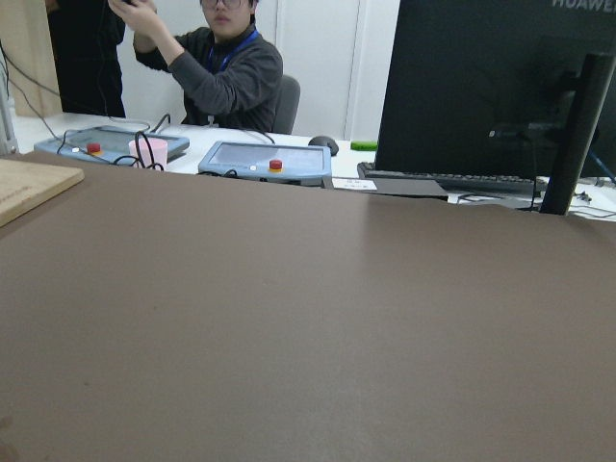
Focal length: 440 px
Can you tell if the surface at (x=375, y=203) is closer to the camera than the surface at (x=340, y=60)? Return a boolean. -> true
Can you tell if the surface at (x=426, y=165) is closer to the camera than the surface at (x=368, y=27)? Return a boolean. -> true
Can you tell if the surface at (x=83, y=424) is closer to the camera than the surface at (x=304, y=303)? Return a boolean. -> true
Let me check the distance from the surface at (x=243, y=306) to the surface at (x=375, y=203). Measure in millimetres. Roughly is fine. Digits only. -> 316
